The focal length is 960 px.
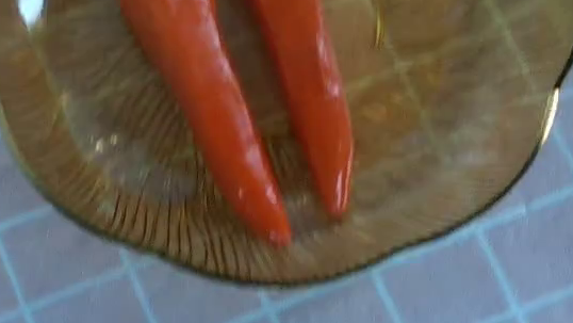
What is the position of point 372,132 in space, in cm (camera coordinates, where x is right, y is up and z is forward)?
(3.7, 1.2, 42.5)

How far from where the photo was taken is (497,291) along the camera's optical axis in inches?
16.34

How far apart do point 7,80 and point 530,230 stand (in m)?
0.231

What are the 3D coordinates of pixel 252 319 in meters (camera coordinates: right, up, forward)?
(-0.014, -0.066, 0.402)

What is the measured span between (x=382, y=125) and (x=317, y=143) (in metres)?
0.038

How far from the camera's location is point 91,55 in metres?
0.423

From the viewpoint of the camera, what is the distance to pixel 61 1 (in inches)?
16.71

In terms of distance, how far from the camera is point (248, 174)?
0.394m

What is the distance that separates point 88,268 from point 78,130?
0.059 metres

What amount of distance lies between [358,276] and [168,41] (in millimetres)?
126

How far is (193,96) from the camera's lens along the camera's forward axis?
0.395 metres

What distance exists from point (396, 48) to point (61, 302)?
18.3 cm

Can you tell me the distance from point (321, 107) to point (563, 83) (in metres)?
0.117

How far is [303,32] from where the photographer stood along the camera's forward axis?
403mm

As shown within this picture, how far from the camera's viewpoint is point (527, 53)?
0.420m

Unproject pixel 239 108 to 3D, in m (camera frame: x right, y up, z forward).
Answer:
(-0.019, 0.022, 0.397)

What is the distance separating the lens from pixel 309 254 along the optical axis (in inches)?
15.48

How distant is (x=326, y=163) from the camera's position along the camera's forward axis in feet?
1.320
